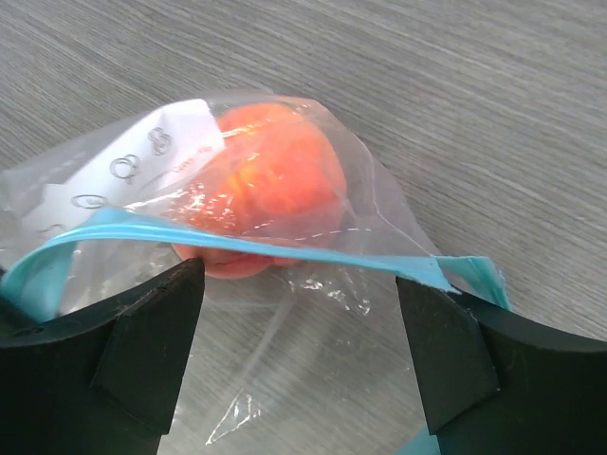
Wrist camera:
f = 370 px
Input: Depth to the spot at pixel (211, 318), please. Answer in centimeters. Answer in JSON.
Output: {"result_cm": 20.5}
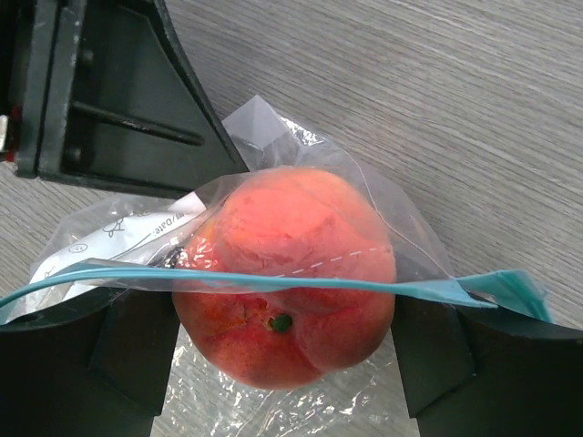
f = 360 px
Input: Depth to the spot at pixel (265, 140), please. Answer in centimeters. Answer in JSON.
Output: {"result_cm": 18.7}
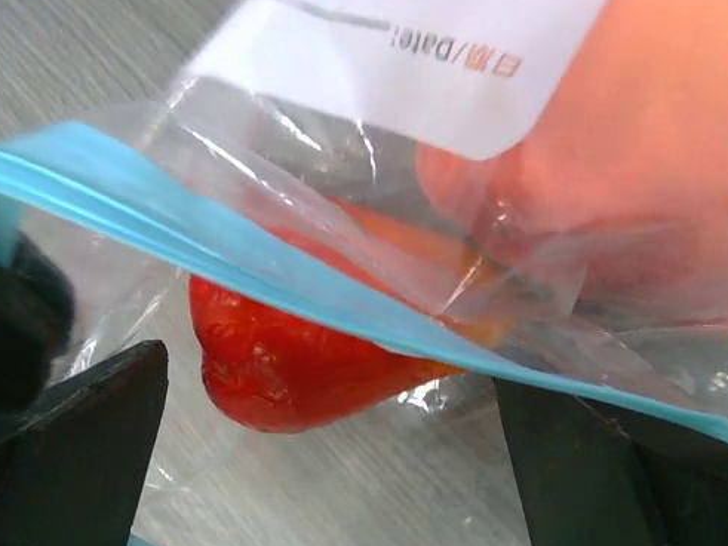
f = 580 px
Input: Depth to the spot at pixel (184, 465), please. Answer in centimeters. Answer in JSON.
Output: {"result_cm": 20.3}
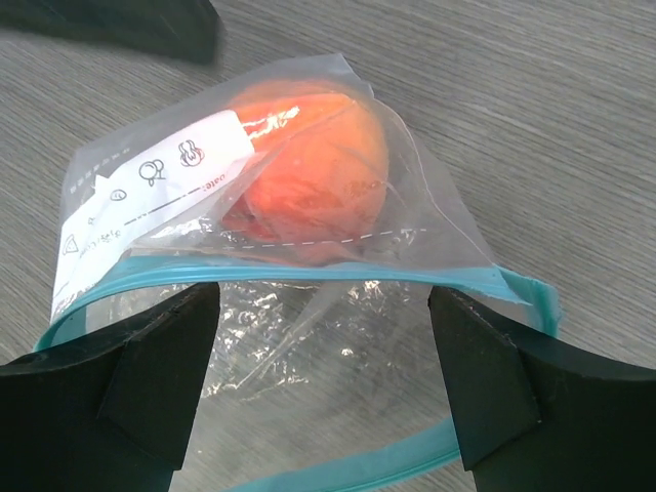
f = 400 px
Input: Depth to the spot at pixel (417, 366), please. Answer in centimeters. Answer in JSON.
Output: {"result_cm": 18.7}
